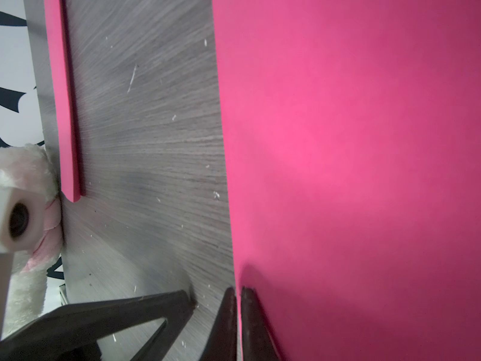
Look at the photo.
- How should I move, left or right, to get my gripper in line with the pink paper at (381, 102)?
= right
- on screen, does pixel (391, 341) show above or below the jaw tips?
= below
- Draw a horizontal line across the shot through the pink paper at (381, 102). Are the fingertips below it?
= yes
